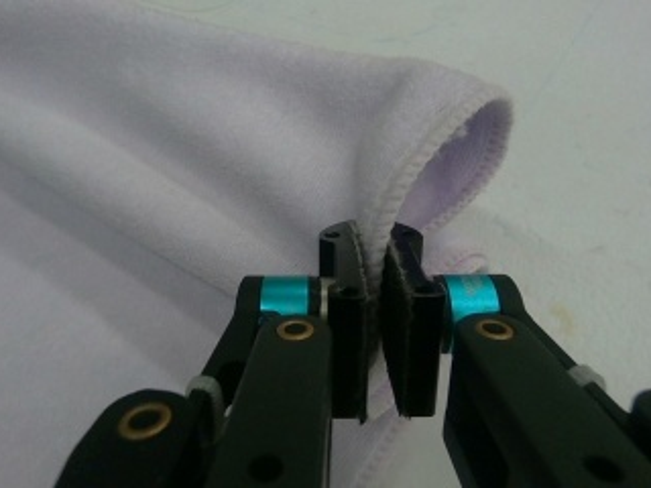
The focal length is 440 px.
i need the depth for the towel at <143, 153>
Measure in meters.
0.170
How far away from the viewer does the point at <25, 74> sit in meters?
0.188
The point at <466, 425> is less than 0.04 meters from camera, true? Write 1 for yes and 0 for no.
0
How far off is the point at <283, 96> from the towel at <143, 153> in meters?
0.064
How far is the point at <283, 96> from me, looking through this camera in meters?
0.144
